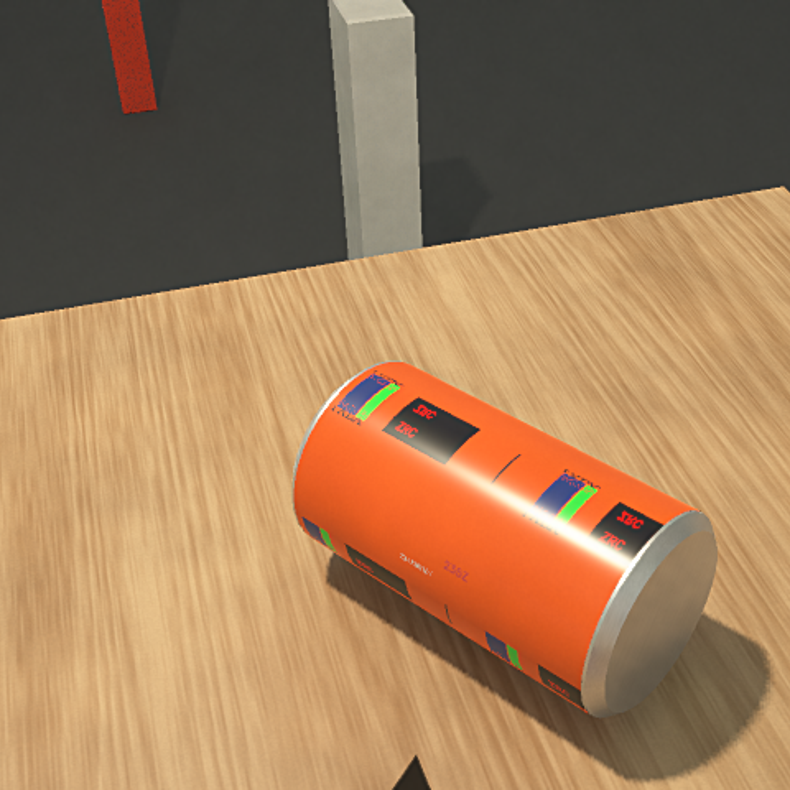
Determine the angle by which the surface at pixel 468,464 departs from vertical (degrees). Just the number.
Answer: 72
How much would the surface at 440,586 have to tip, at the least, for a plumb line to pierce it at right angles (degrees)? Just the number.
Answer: 84
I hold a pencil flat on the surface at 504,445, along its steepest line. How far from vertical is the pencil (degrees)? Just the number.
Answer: 86
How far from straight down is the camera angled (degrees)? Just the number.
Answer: 52
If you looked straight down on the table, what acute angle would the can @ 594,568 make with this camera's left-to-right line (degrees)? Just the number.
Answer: 43
